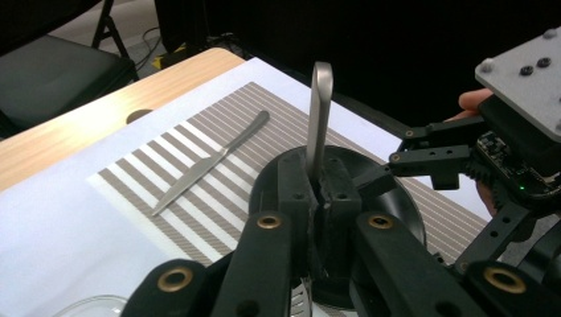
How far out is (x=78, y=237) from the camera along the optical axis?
29.4 cm

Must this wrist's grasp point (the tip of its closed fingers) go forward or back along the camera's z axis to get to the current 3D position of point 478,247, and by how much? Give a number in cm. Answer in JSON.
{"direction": "forward", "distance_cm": 3.4}

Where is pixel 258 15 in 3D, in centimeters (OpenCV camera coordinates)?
(-11.6, -74.8, 148.9)

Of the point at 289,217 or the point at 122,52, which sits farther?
the point at 122,52

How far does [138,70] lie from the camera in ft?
5.099

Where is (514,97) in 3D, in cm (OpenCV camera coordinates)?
(11.5, -3.0, 14.1)

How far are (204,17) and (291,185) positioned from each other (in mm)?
1574

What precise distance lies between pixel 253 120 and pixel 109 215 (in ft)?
0.764

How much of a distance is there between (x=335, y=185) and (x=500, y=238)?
0.117m

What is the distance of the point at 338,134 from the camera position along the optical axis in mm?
463

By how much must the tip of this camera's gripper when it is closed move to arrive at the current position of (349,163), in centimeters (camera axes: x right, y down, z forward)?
(8.5, -0.1, 28.2)

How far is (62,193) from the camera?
320 millimetres

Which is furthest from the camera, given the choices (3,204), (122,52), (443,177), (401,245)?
(122,52)

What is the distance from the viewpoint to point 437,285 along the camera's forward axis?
0.051m

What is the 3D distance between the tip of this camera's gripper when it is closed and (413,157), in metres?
0.115

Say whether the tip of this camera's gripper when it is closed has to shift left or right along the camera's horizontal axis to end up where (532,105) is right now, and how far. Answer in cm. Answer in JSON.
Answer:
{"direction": "right", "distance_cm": 10.9}

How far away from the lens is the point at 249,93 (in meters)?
0.492

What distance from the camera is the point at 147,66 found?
62.23 inches

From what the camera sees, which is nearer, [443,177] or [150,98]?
[443,177]

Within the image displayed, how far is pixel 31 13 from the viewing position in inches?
21.74

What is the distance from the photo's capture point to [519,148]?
0.151 meters

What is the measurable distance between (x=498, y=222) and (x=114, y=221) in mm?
339

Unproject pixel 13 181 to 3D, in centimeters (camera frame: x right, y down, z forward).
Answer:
(-31.9, 2.8, 34.0)

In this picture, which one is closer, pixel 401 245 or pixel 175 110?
pixel 401 245

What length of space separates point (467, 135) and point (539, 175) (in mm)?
48

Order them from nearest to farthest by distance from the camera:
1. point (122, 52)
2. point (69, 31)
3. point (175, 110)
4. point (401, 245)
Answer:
point (401, 245) < point (175, 110) < point (122, 52) < point (69, 31)

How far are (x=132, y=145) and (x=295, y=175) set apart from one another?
13.79 inches
